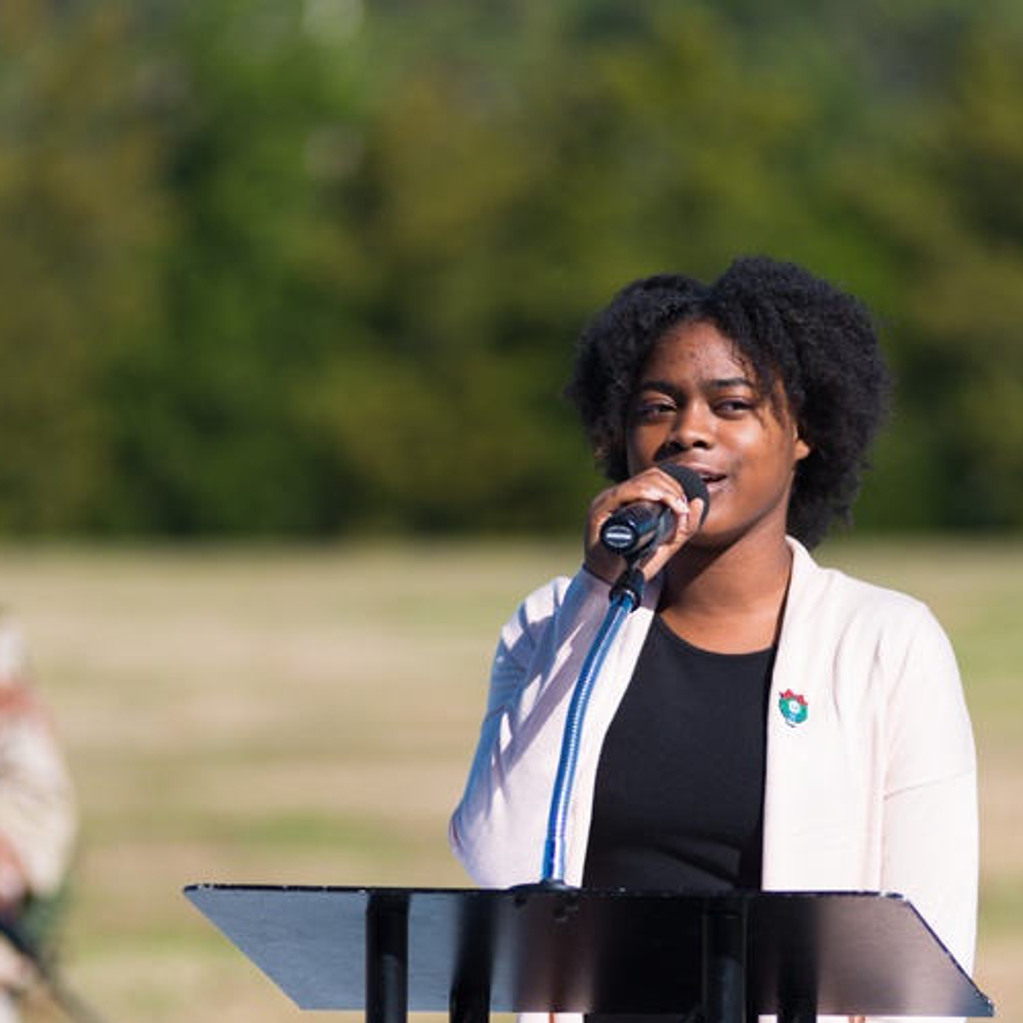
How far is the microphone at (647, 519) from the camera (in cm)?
783.5
